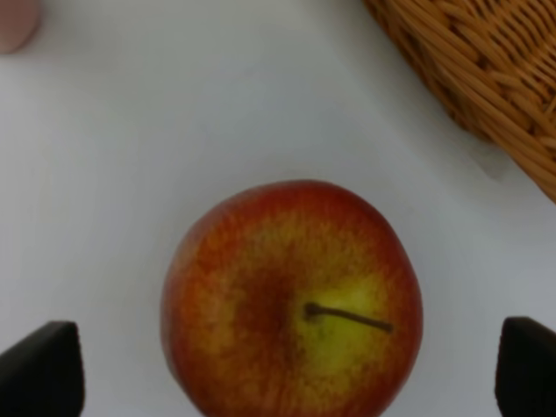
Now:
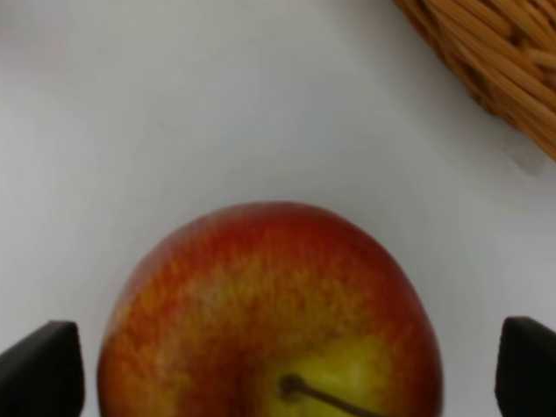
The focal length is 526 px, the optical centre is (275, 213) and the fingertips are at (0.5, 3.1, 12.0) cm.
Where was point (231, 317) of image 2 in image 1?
[275, 253]
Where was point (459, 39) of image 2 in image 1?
[440, 61]
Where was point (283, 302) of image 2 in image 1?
[312, 245]
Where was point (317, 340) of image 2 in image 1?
[334, 275]
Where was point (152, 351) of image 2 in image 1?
[218, 274]
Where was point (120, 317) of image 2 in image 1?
[189, 255]
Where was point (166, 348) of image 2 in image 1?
[228, 272]
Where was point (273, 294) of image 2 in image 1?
[305, 239]
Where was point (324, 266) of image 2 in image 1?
[341, 221]
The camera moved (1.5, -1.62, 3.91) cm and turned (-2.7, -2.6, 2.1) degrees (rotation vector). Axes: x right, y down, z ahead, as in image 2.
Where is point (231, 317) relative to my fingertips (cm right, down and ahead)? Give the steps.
In image 1: (275, 253)
Lens distortion: small
Without the rotation = (275, 253) rotated by (2.7, 2.6, -2.1) degrees = (300, 228)
Parallax in y = 228 - 317 = -89 px
Pixels from centre = 228 - 213 = 15 px
Depth = (focal length * move down - pixels from centre * move ahead) / parallax = (526 * (-1.62) - 15 * 3.91) / (-89) = (-852.12 - 58.65) / (-89) = -910.77 / (-89) = 10.2 cm
Right of the camera = (x - centre x) * depth / focal length = (231 - 275) * 10.2 / 526 = -0.9 cm
Down from the camera = (y - centre y) * depth / focal length = (317 - 213) * 10.2 / 526 = 2.0 cm
Offset = (right, down, depth) - fingertips = (-0.9, 2.0, 10.2) - (0.5, 3.1, 12.0) = (-1.4, -1.1, -1.8) cm
Between the fingers? maybe
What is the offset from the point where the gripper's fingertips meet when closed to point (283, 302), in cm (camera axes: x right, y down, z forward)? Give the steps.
In image 1: (312, 245)
Lens distortion: small
Without the rotation = (312, 245) rotated by (2.7, 2.6, -2.1) degrees = (337, 218)
Parallax in y = 218 - 302 = -84 px
Pixels from centre = 218 - 213 = 5 px
Depth = (focal length * move down - pixels from centre * move ahead) / parallax = (526 * (-1.62) - 5 * 3.91) / (-84) = (-852.12 - 19.55) / (-84) = -871.67 / (-84) = 10.4 cm
Right of the camera = (x - centre x) * depth / focal length = (283 - 275) * 10.4 / 526 = 0.2 cm
Down from the camera = (y - centre y) * depth / focal length = (302 - 213) * 10.4 / 526 = 1.8 cm
Offset = (right, down, depth) - fingertips = (0.2, 1.8, 10.4) - (0.5, 3.1, 12.0) = (-0.3, -1.3, -1.6) cm
Between the fingers? no
